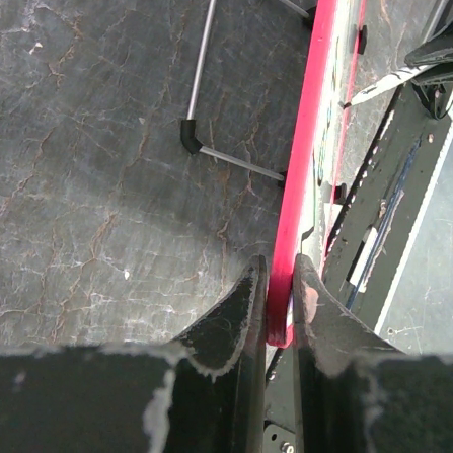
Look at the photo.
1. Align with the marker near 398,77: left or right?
Right.
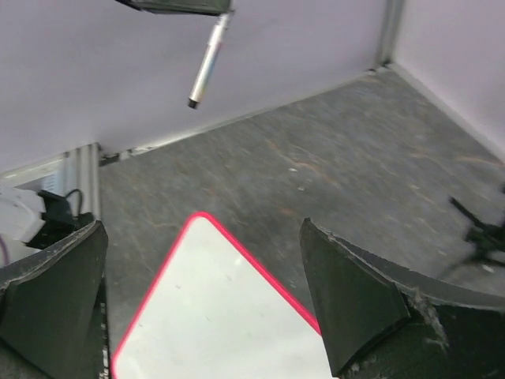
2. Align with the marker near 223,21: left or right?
Right.
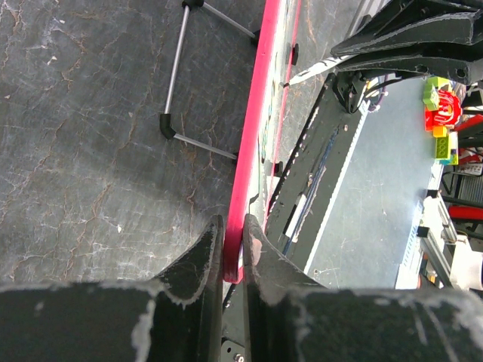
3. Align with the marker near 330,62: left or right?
Right.
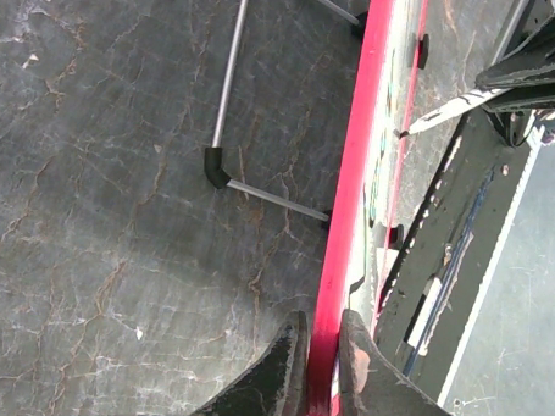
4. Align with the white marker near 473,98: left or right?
Right.
